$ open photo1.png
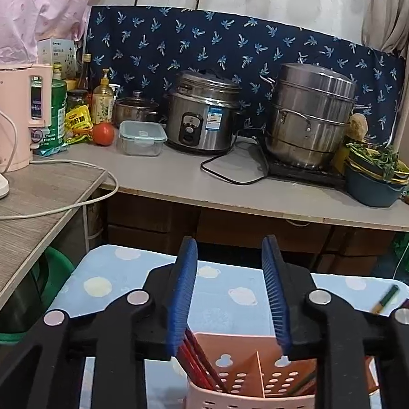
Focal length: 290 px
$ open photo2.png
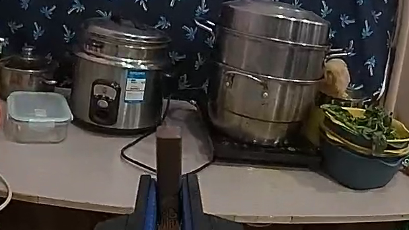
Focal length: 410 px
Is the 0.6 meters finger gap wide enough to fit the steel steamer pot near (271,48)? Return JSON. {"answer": true}
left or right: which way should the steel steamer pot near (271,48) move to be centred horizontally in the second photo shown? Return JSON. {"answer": "left"}
